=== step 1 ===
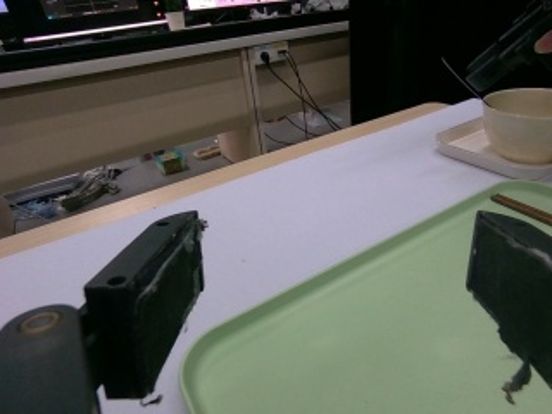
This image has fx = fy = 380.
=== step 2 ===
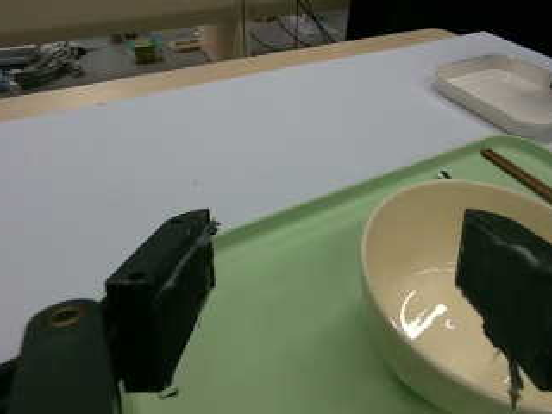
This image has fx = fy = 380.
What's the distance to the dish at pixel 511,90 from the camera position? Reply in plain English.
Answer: The estimated depth of the dish at pixel 511,90 from the camera is 44.4cm.
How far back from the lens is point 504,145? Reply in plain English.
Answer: Seen from the camera, point 504,145 lies at a depth of 33.9cm.
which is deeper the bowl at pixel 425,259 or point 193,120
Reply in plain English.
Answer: Of the bowl at pixel 425,259 and point 193,120, the one sitting further away is point 193,120.
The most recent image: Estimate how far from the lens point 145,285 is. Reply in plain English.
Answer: The depth of point 145,285 is 6.8cm.
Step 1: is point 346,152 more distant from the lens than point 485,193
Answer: Yes
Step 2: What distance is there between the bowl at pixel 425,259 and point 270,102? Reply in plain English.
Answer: The estimated distance from point 270,102 to the bowl at pixel 425,259 is 24.9cm.
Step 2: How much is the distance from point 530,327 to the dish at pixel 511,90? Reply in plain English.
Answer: The actual distance between point 530,327 and the dish at pixel 511,90 is close to 47.8cm.
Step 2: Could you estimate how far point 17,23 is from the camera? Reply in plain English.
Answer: The estimated depth of point 17,23 from the camera is 138.0cm.
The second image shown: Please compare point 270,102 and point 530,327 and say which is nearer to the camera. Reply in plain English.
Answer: From the camera's viewpoint, the closer of point 270,102 and point 530,327 is point 530,327.
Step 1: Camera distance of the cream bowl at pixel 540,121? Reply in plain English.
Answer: The cream bowl at pixel 540,121 lies at roughly 37.1cm from the camera.
